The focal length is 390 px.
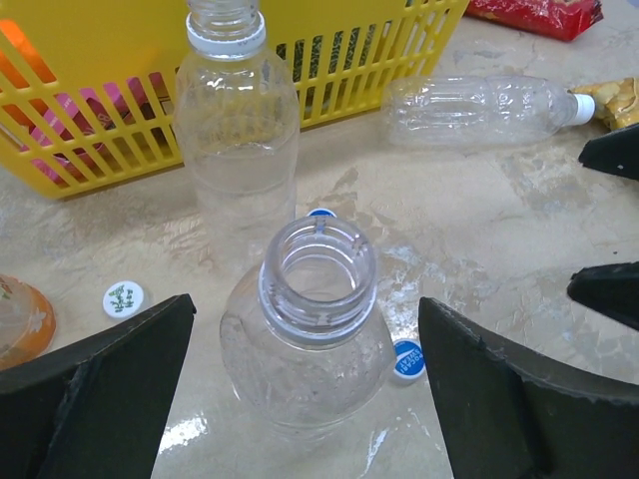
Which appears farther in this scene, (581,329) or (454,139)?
(454,139)

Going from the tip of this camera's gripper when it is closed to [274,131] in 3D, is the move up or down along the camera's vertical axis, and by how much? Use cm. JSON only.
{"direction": "up", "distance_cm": 7.7}

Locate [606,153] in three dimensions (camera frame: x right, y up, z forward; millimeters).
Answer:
(138, 44, 189)

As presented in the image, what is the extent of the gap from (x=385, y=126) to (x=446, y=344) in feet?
0.953

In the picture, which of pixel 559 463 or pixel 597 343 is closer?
pixel 559 463

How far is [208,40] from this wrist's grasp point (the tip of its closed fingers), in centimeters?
10.9

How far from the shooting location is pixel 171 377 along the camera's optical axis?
0.420 ft

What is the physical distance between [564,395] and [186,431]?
0.828ft

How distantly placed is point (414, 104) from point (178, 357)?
297 mm

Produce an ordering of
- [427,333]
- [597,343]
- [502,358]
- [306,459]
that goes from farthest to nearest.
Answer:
[597,343]
[306,459]
[427,333]
[502,358]

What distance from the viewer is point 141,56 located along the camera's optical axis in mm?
245

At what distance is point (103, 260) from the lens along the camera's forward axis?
31.0 centimetres

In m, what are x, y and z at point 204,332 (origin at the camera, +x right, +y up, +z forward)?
(-0.090, -0.067, 0.288)

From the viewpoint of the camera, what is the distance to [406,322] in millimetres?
303

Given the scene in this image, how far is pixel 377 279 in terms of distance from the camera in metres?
0.327

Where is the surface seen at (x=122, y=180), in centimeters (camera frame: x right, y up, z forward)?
(-18.4, 5.6, 34.8)

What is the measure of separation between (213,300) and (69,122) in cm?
16.0

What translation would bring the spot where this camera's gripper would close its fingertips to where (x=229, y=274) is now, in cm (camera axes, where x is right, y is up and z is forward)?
(-6.9, -0.1, 16.3)

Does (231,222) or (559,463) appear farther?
(231,222)

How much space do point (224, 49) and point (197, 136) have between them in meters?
0.041

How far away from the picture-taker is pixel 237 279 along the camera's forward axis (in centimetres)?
31.0

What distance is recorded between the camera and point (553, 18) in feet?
1.600

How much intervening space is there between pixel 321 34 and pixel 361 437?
0.291 m

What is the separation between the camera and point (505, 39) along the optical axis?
500 millimetres

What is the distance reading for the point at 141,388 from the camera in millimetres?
107

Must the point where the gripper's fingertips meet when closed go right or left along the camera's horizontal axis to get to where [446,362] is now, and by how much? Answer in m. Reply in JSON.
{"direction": "right", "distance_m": 0.044}

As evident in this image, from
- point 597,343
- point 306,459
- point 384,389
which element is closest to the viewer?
point 306,459
